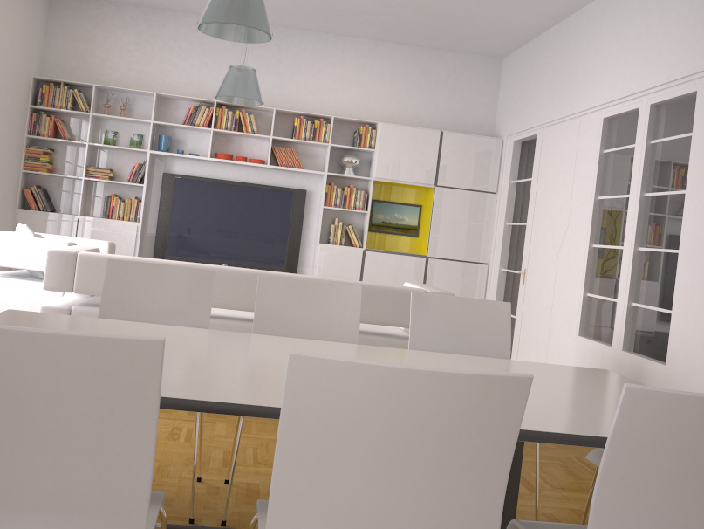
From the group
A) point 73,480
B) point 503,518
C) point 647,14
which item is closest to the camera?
point 73,480

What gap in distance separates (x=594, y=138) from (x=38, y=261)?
4.71 meters

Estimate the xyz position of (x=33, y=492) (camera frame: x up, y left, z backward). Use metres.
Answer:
(-0.42, 0.59, -1.44)

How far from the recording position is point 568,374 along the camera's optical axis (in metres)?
2.99

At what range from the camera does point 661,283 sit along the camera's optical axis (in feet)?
17.9

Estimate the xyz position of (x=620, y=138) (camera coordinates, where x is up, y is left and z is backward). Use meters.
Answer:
(1.02, -2.17, -6.27)

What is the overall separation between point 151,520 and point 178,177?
7.36 m

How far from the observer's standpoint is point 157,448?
383cm

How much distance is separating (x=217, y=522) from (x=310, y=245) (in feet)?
20.4

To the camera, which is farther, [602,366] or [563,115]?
[563,115]

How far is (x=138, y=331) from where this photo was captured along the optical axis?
2763 millimetres

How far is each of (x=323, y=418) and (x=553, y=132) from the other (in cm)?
660

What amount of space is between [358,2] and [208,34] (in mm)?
3490

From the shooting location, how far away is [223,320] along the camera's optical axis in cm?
494

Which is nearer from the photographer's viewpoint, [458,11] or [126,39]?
[458,11]

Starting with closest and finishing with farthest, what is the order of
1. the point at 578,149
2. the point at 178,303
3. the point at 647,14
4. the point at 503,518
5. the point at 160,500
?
the point at 160,500 → the point at 503,518 → the point at 178,303 → the point at 647,14 → the point at 578,149

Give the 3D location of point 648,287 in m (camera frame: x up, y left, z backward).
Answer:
(-0.16, -2.13, -5.63)

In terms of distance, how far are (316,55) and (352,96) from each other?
0.64 m

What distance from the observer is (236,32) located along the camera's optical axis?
15.3 feet

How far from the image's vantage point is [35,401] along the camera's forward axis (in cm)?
139

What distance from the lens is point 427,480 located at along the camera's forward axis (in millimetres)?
1536

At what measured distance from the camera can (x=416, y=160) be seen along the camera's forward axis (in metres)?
8.90

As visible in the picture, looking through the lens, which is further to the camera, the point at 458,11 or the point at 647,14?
the point at 458,11
